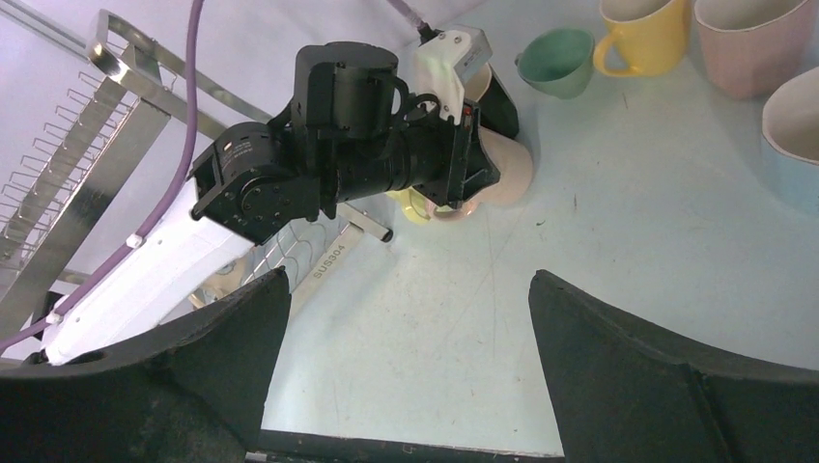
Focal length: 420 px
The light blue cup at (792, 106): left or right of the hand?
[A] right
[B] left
[A]
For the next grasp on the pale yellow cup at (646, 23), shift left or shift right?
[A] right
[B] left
[A]
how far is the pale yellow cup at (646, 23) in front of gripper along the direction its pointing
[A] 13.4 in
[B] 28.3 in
[A]
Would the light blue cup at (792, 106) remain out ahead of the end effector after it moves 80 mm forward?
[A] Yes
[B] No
[A]
